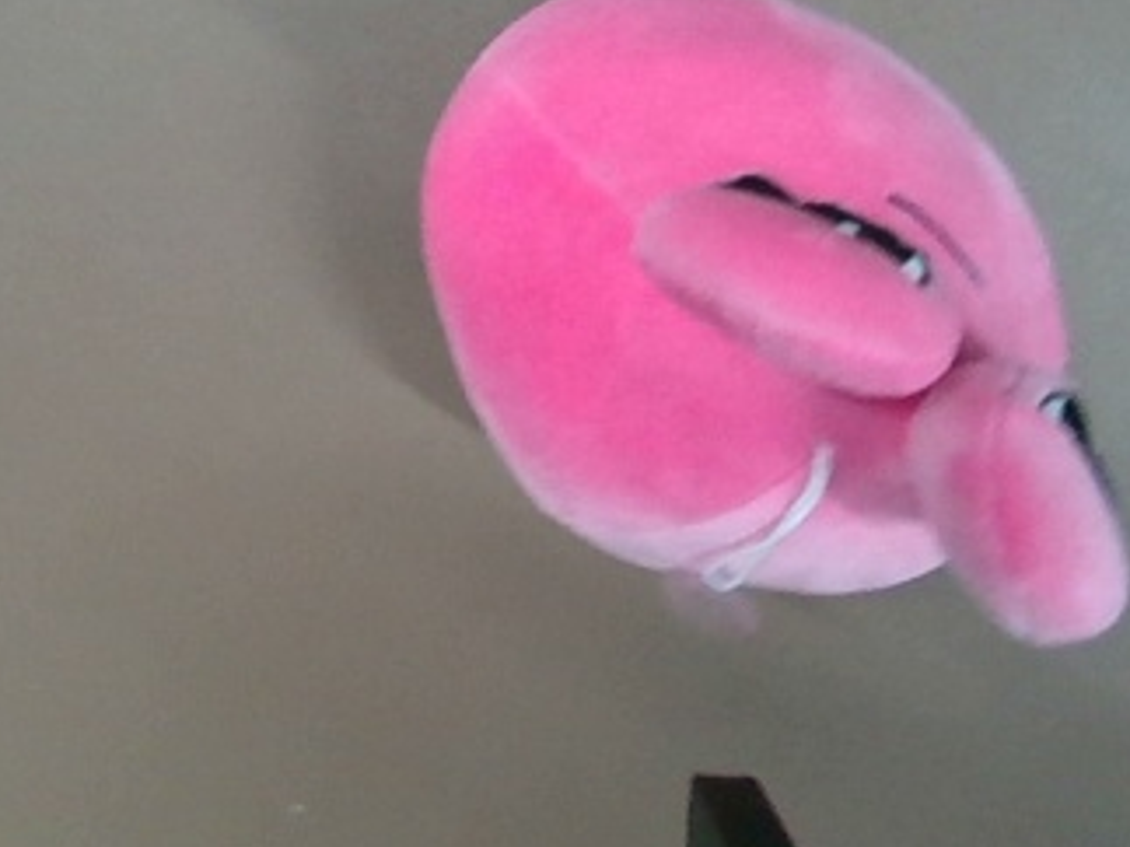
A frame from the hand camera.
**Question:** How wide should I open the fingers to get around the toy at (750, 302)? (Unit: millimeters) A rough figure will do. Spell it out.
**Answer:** one hundred seventy millimetres

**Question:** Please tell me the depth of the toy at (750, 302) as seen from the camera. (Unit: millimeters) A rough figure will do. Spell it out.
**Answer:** two hundred forty-seven millimetres

